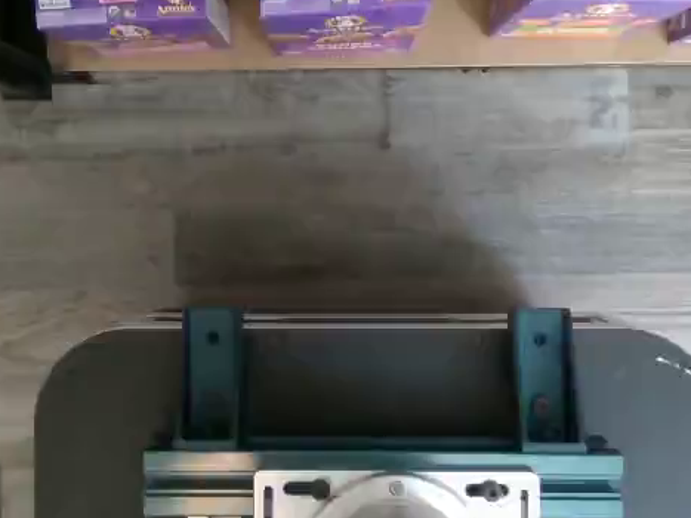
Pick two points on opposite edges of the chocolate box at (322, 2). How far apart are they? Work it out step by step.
Real size ~ 13.6 cm
Endpoints: (260, 4), (429, 1)
Size in pixels = sqrt((429 - 260)**2 + (4 - 1)**2) = 169 px
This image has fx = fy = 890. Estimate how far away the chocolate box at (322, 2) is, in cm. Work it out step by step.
Distance from the camera = focal length * real size / size in pixels = 890 * 13.6 / 169 = 71.6 cm
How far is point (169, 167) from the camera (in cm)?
99.8
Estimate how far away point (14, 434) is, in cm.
100.4
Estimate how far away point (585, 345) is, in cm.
65.6
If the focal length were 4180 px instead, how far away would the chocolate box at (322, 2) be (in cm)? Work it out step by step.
Distance from the camera = focal length * real size / size in pixels = 4180 * 13.6 / 169 = 336.4 cm
